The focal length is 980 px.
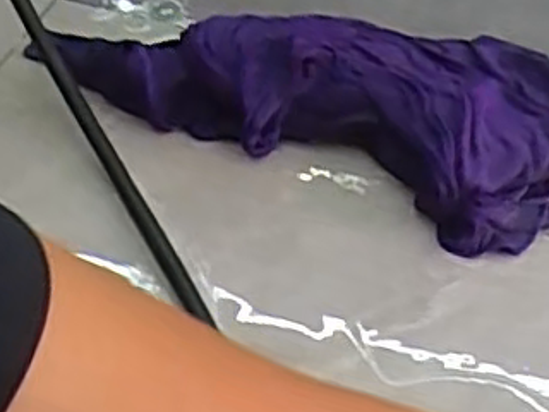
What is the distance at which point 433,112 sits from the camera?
87.4 cm

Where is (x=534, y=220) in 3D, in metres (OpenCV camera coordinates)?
(0.226, 0.012, 0.830)

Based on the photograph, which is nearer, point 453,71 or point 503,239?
point 503,239

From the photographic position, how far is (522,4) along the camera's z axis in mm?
1189

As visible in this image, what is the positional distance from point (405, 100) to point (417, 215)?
112 millimetres

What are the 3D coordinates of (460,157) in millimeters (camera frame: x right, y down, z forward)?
(161, -43, 836)

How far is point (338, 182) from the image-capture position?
87.3cm

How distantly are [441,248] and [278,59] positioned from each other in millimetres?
239

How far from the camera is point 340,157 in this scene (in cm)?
88.5

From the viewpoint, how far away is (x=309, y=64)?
2.976 ft

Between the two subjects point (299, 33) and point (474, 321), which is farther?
point (299, 33)

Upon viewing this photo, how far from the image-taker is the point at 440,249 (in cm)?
81.6

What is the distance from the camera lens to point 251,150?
35.51 inches

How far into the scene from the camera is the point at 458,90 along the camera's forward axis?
2.951 ft

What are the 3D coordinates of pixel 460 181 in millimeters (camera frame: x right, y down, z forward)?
(157, -21, 815)

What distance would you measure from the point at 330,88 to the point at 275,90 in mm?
51

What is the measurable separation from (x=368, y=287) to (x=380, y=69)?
0.711ft

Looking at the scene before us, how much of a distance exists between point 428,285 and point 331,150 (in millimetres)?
167

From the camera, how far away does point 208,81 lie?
901 mm

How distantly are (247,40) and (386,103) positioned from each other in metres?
0.15
